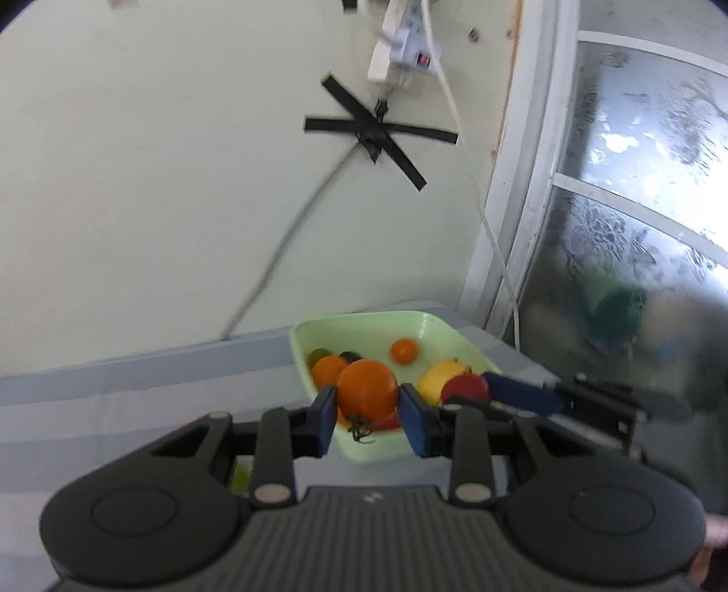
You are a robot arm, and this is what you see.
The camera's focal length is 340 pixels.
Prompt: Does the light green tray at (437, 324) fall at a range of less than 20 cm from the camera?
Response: No

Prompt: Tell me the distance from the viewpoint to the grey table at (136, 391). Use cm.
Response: 26.8 cm

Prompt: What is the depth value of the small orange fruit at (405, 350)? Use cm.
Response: 36.3 cm

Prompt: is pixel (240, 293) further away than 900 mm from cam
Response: No

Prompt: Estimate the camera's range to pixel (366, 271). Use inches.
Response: 18.2 in

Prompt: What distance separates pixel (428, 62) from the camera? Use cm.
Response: 28.4 cm

